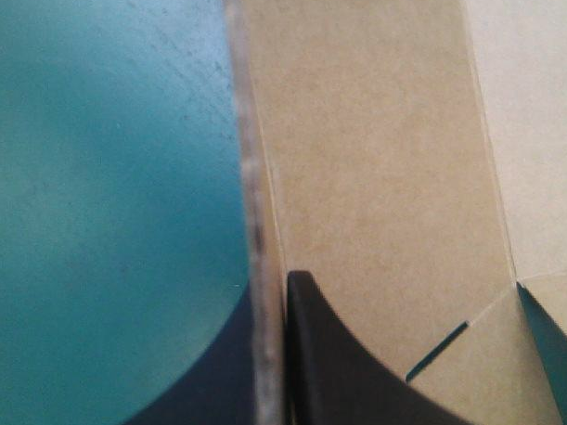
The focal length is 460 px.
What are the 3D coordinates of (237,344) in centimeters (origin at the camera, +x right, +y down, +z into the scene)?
(-0.8, 2.4, 8.4)

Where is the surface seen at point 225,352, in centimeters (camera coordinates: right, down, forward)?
(-1.0, 2.4, 8.2)

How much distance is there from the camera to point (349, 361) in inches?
3.08

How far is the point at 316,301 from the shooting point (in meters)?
0.101

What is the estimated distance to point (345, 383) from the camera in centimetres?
7.1

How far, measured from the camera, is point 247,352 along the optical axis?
0.268 ft

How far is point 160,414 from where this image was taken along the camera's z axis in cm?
6.4

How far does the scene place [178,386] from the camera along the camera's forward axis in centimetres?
7.1

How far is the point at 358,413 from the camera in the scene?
6.3cm

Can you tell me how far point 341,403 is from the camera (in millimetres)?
65

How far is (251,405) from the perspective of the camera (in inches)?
2.58
